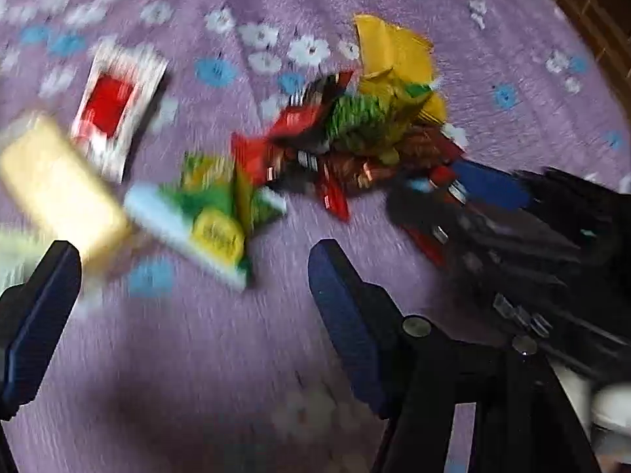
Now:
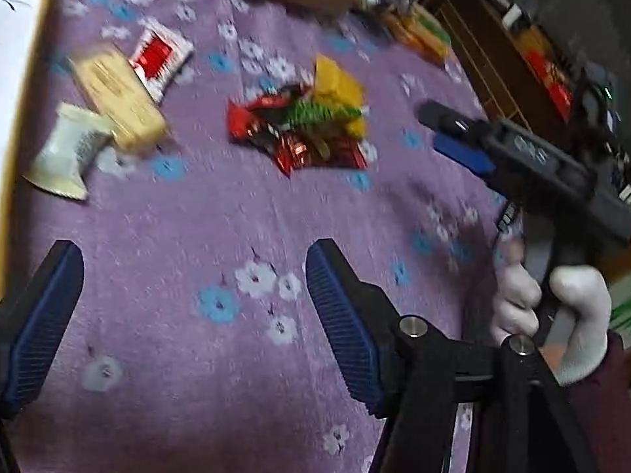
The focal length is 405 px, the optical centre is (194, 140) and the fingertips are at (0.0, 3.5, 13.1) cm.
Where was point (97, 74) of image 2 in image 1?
[25, 165]
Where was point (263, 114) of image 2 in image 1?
[286, 142]
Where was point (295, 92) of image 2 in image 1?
[330, 91]
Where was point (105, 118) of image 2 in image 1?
[40, 234]
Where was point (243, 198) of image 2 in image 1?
[273, 293]
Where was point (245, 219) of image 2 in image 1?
[280, 327]
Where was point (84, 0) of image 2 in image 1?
[16, 46]
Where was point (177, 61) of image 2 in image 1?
[143, 100]
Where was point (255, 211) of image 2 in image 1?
[295, 305]
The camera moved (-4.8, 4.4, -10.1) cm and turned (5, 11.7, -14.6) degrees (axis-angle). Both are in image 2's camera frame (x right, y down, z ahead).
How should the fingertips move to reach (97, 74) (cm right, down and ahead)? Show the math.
Same point in image 1: (25, 165)
Lens distortion: small
With the camera's turn undone = (25, 165) rotated by (-5, -11.7, 14.6) degrees = (-89, 145)
Disparity in x = -89 − 97 = -186 px
Pixels from centre = -89 − 194 = -283 px
Depth = (focal length × move right − pixels from centre × move ahead) ÷ disparity = (405 × (-4.8) − (-283) × (-10.1)) ÷ (-186) = (-1944 − 2858.3) ÷ (-186) = -4802.3 ÷ (-186) = 25.8 cm
Right of the camera ≈ -6.3 cm
Down from the camera ≈ -4.3 cm
From the fingertips = (right, down, depth) − fingertips = (-6.3, -4.3, 25.8) − (0.0, 3.5, 13.1) = (-6.3, -7.8, 12.7) cm
Between the fingers? no
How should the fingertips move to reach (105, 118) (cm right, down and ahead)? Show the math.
Same point in image 1: (40, 234)
Lens distortion: large, but it mostly cancels out here
With the camera's turn undone = (40, 234) rotated by (-5, -11.7, 14.6) degrees = (-96, 225)
Disparity in x = -96 − 105 = -201 px
Pixels from centre = -96 − 194 = -290 px
Depth = (focal length × move right − pixels from centre × move ahead) ÷ disparity = (405 × (-4.8) − (-290) × (-10.1)) ÷ (-201) = (-1944 − 2929) ÷ (-201) = -4873 ÷ (-201) = 24.2 cm
Right of the camera = (x − centre x) × depth ÷ focal length = (105 − 194) × 24.2 ÷ 405 = -5.3 cm
Down from the camera = (y − centre y) × depth ÷ focal length = (118 − 140) × 24.2 ÷ 405 = -1.3 cm
From the fingertips = (right, down, depth) − fingertips = (-5.3, -1.3, 24.2) − (0.0, 3.5, 13.1) = (-5.3, -4.8, 11.1) cm
Between the fingers? no
